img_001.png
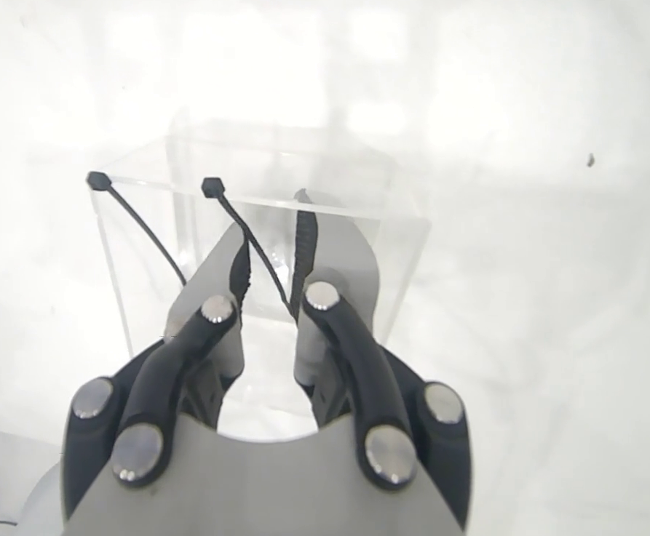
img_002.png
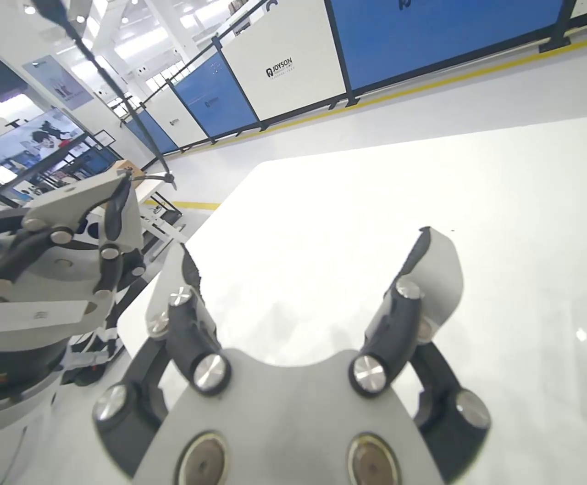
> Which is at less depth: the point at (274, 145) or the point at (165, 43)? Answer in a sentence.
Of the point at (274, 145) and the point at (165, 43), the camera is closer to the point at (274, 145).
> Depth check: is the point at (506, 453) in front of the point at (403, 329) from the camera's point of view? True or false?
false
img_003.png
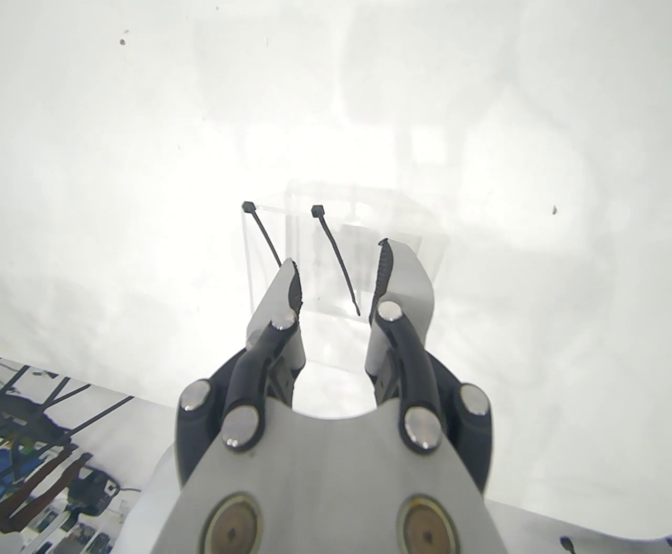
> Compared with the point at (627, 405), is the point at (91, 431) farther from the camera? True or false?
true
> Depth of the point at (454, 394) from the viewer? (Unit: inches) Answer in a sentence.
From the lens, the point at (454, 394) is about 3 inches away.
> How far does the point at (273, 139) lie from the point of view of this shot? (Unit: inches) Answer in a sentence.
The scene depth at the point at (273, 139) is 5 inches.
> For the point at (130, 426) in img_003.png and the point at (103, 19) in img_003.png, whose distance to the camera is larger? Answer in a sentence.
Of the point at (130, 426) in img_003.png and the point at (103, 19) in img_003.png, the more distant from the viewpoint is the point at (130, 426) in img_003.png.
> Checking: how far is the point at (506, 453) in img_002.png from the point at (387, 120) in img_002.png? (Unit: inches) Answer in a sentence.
The 3D distance between the point at (506, 453) in img_002.png and the point at (387, 120) in img_002.png comes to 80 inches.
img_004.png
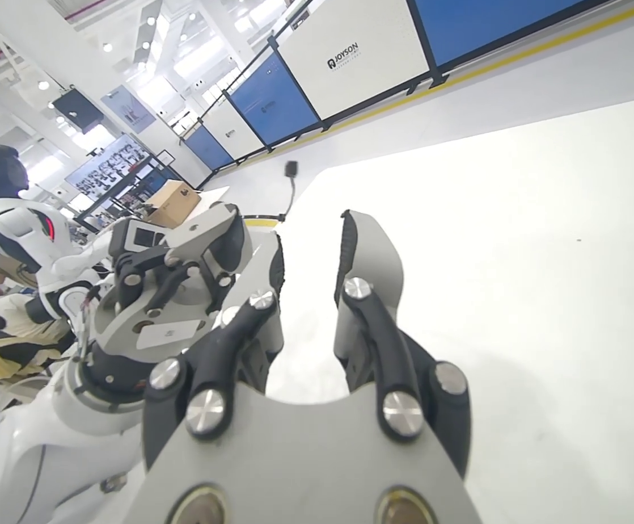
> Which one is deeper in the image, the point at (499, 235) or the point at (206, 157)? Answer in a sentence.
Checking the point at (206, 157) against the point at (499, 235), the farther from the camera turns out to be the point at (206, 157).
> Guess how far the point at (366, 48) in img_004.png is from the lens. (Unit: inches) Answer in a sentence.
The point at (366, 48) in img_004.png has a depth from the camera of 81 inches.
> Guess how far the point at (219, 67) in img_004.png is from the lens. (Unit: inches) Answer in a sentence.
Along the camera's viewing axis, the point at (219, 67) in img_004.png is 182 inches out.
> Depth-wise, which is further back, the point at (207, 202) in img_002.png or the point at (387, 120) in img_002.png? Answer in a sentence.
Of the point at (207, 202) in img_002.png and the point at (387, 120) in img_002.png, the one with the larger depth is the point at (207, 202) in img_002.png.
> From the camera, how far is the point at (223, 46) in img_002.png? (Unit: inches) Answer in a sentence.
The distance from the camera to the point at (223, 46) in img_002.png comes out to 92 inches.
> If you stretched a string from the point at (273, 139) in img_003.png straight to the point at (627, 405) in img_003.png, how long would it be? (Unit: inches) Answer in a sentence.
The distance separating the point at (273, 139) in img_003.png and the point at (627, 405) in img_003.png is roughly 11 inches.
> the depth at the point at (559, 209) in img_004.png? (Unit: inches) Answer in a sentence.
The depth of the point at (559, 209) in img_004.png is 10 inches.
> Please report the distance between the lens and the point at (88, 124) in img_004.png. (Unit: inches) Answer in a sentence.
The distance between the lens and the point at (88, 124) in img_004.png is 140 inches.
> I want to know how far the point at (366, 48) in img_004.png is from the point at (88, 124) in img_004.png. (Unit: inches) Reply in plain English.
Straight-line distance, the point at (366, 48) in img_004.png to the point at (88, 124) in img_004.png: 159 inches.
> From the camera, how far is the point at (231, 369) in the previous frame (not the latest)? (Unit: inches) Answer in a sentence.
Seen from the camera, the point at (231, 369) in the previous frame (not the latest) lies at a depth of 3 inches.
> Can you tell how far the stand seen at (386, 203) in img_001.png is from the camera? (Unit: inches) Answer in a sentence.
The distance between the lens and the stand seen at (386, 203) in img_001.png is 5 inches.
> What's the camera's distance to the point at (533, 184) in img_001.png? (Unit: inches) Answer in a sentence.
The distance from the camera to the point at (533, 184) in img_001.png is 5 inches.
